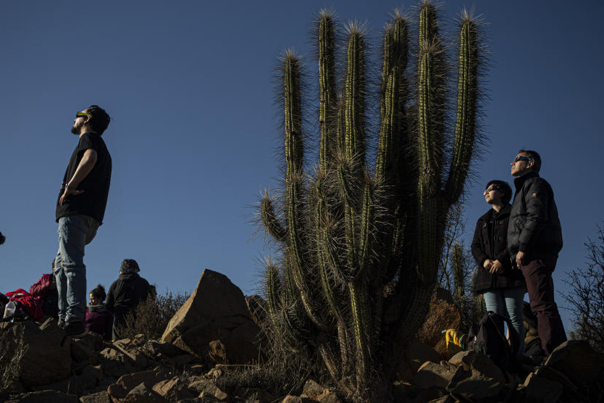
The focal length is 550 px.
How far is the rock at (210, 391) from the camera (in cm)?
410.2
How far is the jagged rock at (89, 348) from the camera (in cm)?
455.1
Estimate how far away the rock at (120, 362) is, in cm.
468.8
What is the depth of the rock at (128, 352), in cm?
492.6
